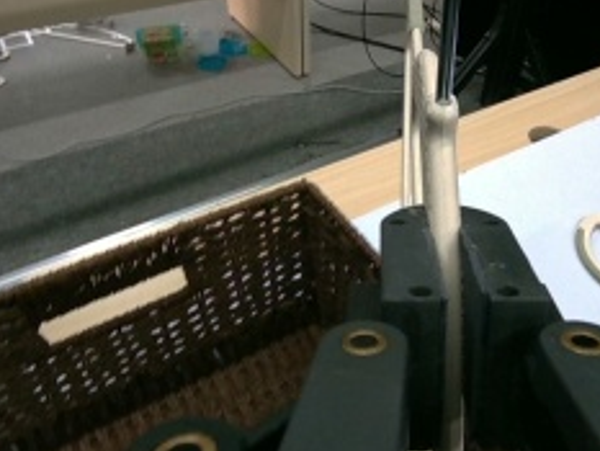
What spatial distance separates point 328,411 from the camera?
6.0 centimetres

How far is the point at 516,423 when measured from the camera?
0.078m

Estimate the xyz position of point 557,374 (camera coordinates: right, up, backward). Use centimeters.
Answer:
(3.0, -1.8, -6.2)

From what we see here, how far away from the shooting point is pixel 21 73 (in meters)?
2.018

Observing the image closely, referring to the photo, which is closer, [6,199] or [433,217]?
[433,217]

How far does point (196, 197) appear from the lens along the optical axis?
1.551 meters

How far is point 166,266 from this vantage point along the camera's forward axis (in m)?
0.339

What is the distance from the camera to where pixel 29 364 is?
1.103 feet

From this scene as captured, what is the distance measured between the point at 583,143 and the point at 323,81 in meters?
1.467

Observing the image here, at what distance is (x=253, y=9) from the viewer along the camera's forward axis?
2.089 m

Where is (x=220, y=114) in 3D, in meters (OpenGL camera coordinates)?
(-0.242, 0.350, -1.820)

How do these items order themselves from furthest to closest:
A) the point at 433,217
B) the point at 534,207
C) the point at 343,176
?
1. the point at 343,176
2. the point at 534,207
3. the point at 433,217

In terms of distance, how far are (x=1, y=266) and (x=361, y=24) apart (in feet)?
5.177

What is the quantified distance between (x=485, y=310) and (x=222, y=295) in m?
0.315

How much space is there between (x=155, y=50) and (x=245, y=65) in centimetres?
30.8

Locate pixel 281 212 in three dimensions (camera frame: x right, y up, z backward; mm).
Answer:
(-10, 8, -359)

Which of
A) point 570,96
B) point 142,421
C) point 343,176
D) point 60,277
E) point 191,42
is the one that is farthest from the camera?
point 191,42

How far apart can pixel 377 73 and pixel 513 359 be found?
6.616ft

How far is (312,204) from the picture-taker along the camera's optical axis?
13.88 inches

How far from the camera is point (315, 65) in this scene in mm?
2035

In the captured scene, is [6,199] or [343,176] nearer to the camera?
[343,176]

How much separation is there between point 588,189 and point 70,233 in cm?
126.8

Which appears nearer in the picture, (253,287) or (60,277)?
(60,277)
